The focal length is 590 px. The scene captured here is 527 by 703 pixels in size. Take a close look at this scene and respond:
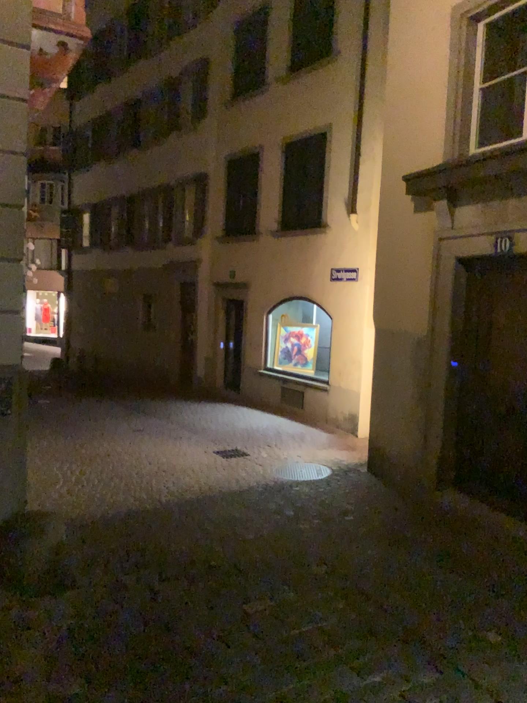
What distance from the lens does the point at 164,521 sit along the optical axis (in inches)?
189

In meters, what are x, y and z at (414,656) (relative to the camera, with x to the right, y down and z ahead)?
(0.76, 1.56, 2.93)

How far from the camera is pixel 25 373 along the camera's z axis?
3676mm

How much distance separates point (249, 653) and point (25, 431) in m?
1.87

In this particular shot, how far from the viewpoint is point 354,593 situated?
360 cm

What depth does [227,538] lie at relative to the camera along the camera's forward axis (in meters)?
4.50

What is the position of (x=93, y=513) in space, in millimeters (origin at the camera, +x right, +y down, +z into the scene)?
(-1423, 1428, 4941)

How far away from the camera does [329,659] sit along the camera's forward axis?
2877 mm

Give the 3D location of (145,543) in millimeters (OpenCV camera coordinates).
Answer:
(-870, 1487, 4367)

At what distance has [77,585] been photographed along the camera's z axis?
3.64m

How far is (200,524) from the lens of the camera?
188 inches

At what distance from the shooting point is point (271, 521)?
191 inches

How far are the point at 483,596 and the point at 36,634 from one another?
260 centimetres

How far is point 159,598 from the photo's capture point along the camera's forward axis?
3.50 m

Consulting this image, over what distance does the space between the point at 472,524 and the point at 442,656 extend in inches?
80.5
